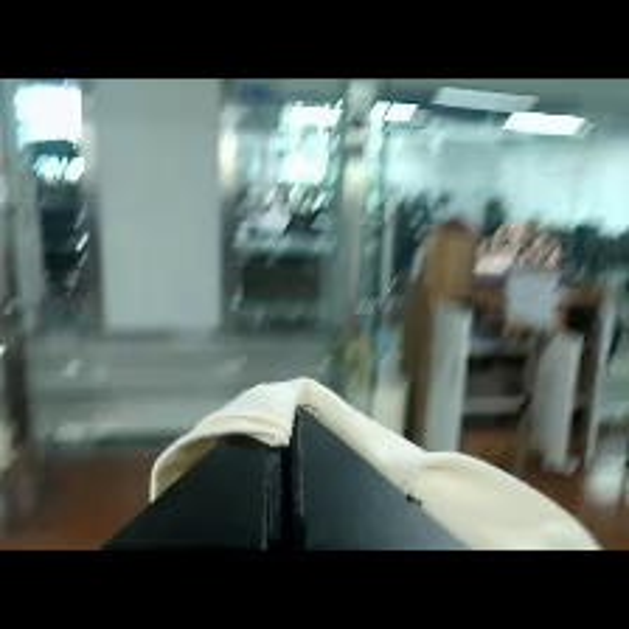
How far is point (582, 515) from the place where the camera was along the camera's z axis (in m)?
2.855
